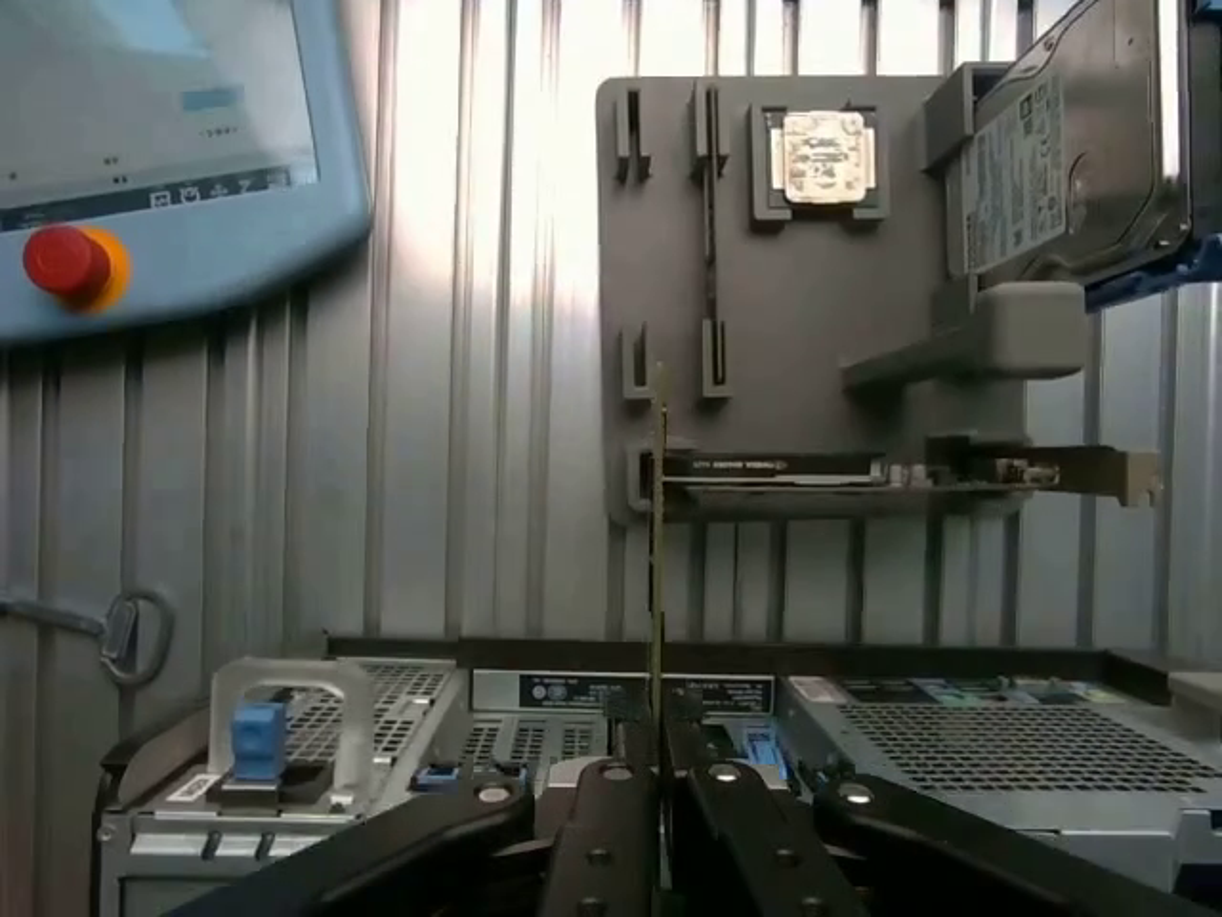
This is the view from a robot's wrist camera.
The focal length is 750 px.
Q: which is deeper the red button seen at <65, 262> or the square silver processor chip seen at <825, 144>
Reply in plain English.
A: Looks like the square silver processor chip.
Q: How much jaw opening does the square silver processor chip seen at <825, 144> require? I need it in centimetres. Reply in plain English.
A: It measures about 4.2 centimeters.
